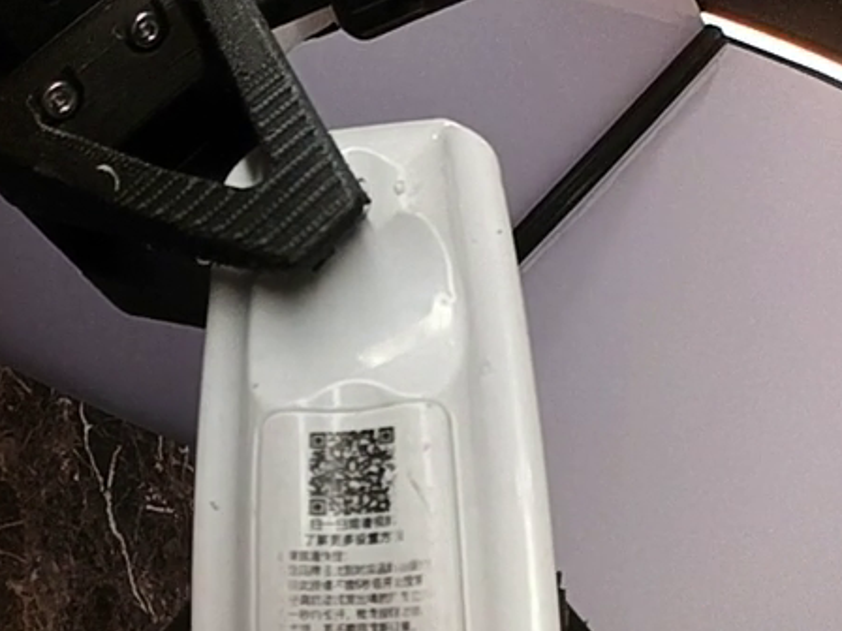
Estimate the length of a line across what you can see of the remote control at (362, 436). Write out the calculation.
Physical span ~ 4.5 cm
Endpoints: (198, 436), (540, 436)
Apparent span = 540 - 198 = 342 px
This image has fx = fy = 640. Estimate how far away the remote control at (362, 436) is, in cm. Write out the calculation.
Depth = focal length * physical span / apparent span = 640 * 4.5 / 342 = 8.4 cm
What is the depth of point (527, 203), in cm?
87.7
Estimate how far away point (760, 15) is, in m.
2.00
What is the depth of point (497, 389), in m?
0.08
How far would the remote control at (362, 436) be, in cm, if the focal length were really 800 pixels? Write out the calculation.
Depth = focal length * physical span / apparent span = 800 * 4.5 / 342 = 10.5 cm
